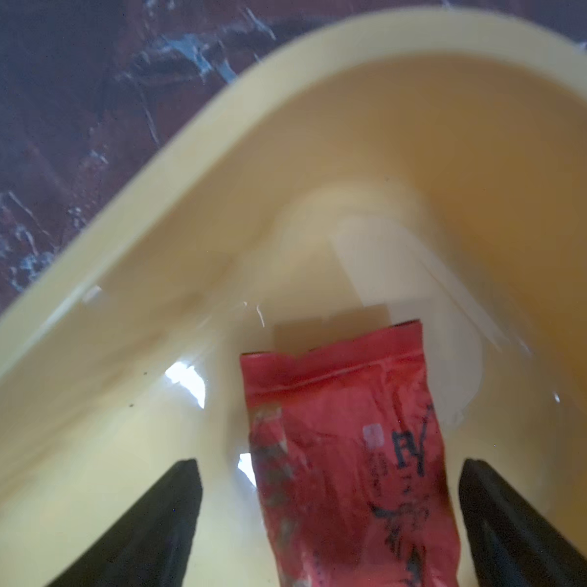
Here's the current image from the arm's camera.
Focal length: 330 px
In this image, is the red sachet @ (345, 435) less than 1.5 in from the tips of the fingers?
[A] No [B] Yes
B
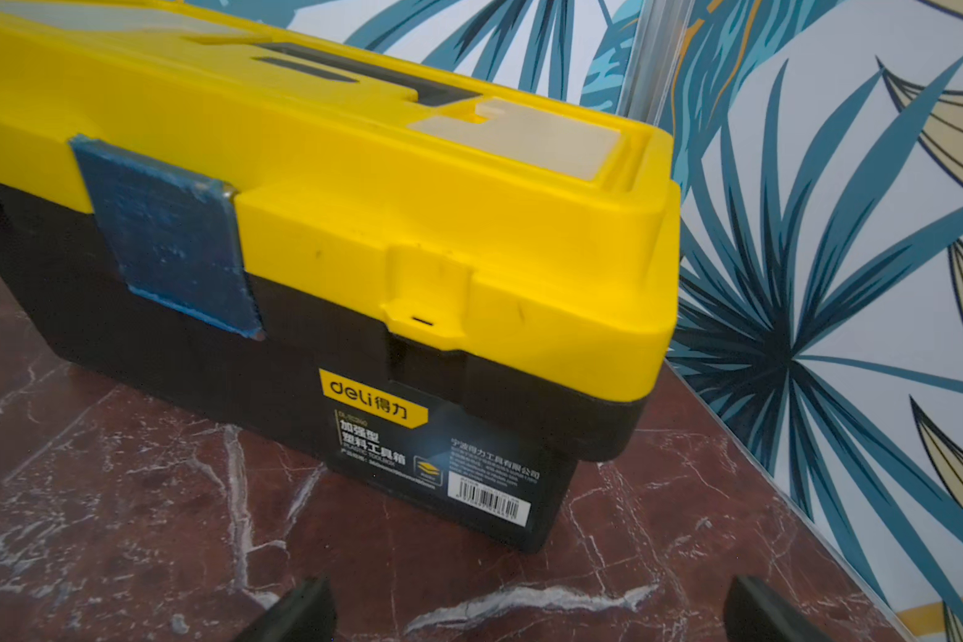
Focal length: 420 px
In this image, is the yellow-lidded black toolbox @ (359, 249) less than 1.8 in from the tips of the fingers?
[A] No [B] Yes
A
